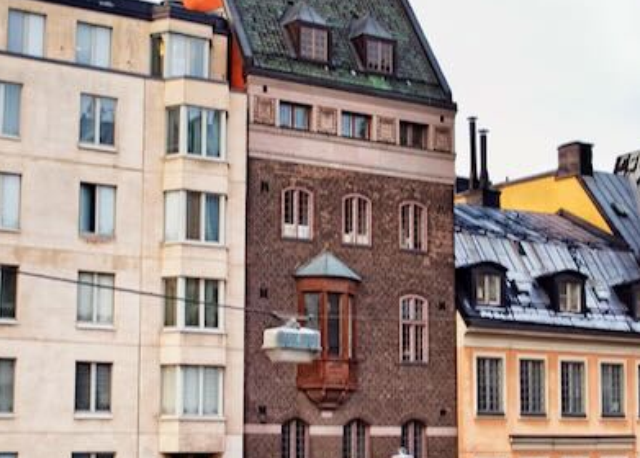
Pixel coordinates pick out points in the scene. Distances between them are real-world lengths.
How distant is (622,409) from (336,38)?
17355 millimetres

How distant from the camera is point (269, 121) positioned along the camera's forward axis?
4395 centimetres

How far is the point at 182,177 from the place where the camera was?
41.6m

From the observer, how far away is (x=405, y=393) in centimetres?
4538

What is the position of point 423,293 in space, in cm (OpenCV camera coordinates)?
(353, 221, 4635)

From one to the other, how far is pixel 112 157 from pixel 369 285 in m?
9.65

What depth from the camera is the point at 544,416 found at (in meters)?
47.9

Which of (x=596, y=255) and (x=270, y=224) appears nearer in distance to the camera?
(x=270, y=224)

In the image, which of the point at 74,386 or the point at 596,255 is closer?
the point at 74,386

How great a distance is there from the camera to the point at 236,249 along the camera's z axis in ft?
139

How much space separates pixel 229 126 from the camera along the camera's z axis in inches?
1692

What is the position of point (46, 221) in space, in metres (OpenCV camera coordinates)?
(-7.91, -0.20, 39.82)

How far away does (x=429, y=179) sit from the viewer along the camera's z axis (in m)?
47.2

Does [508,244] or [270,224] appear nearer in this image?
[270,224]

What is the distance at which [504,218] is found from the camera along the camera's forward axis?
54232mm

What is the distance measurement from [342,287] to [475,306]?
19.5ft

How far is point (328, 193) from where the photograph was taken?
4479 cm

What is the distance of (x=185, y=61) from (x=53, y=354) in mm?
10161

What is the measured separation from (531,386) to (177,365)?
13896 mm

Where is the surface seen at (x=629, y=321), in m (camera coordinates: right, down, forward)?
(11.73, 3.49, 51.04)

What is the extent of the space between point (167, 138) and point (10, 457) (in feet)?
35.3
